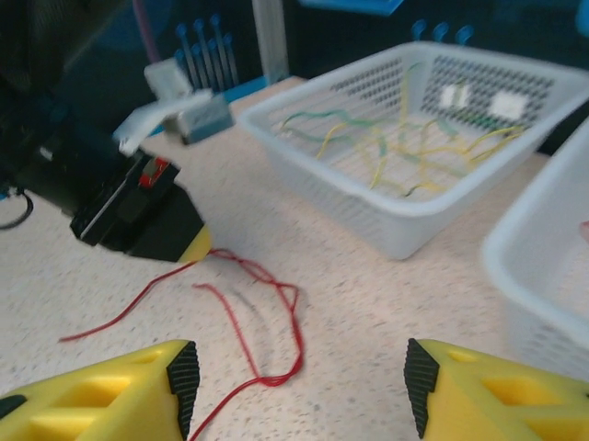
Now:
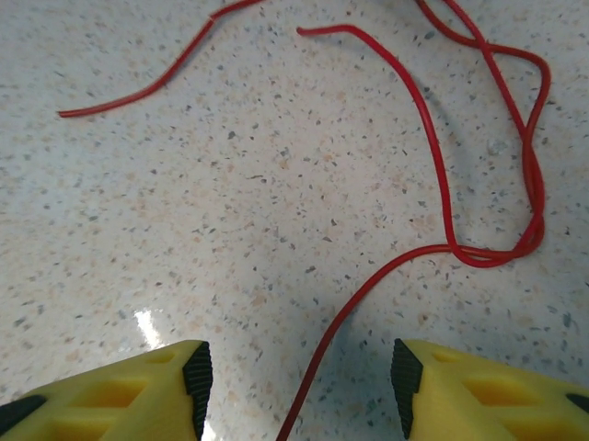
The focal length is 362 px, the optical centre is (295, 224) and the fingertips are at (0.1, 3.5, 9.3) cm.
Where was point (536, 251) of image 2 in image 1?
[302, 375]
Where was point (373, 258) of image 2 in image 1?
[223, 392]
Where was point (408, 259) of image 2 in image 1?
[240, 389]
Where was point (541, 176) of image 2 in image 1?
[302, 339]
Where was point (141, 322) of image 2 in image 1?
out of view
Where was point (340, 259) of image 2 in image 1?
[207, 396]
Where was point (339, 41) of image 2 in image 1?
[212, 288]
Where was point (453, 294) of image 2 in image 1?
[262, 404]
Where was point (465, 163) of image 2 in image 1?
[270, 338]
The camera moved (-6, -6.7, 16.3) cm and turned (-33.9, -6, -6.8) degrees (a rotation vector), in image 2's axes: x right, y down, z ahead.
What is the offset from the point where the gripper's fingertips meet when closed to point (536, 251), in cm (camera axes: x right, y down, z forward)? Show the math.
Same point in image 1: (302, 375)
Lens distortion: small
Without the rotation = (302, 375) rotated by (33.9, 6, 6.8) degrees = (335, 155)
Shift in x = 335 - 536 = -201 px
Pixels from centre = 335 - 295 = 40 px
Depth = (focal length * move right - pixels from centre * move ahead) / shift = (362 * (-6) - 40 * 16.3) / (-201) = (-2172 - 652) / (-201) = -2824 / (-201) = 14.0 cm
Right of the camera = (x - centre x) * depth / focal length = (536 - 295) * 14.0 / 362 = 9.3 cm
Down from the camera = (y - centre y) * depth / focal length = (251 - 224) * 14.0 / 362 = 1.0 cm
Offset = (right, down, depth) - fingertips = (9.3, 1.0, 14.0) - (0.1, 3.5, 9.3) = (9.2, -2.5, 4.7) cm
Between the fingers? no
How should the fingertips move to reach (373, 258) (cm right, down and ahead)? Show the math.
Same point in image 1: (223, 392)
Lens distortion: small
Without the rotation = (223, 392) rotated by (33.9, 6, 6.8) degrees = (261, 160)
Shift in x = 261 - 373 = -112 px
Pixels from centre = 261 - 295 = -34 px
Depth = (focal length * move right - pixels from centre * move ahead) / shift = (362 * (-6) - (-34) * 16.3) / (-112) = (-2172 - (-554.2)) / (-112) = -1617.8 / (-112) = 14.4 cm
Right of the camera = (x - centre x) * depth / focal length = (373 - 295) * 14.4 / 362 = 3.1 cm
Down from the camera = (y - centre y) * depth / focal length = (258 - 224) * 14.4 / 362 = 1.4 cm
Offset = (right, down, depth) - fingertips = (3.1, 1.4, 14.4) - (0.1, 3.5, 9.3) = (3.0, -2.1, 5.1) cm
Between the fingers? no
